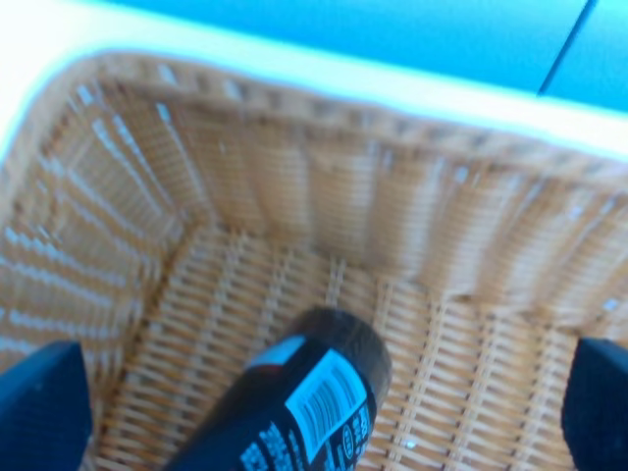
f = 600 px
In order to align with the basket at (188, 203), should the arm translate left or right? Left
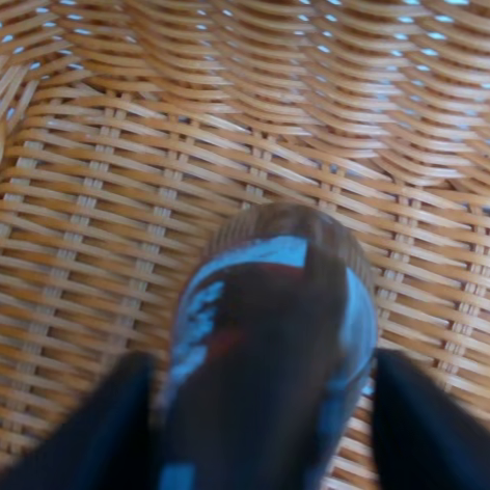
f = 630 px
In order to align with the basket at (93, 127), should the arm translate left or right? Left
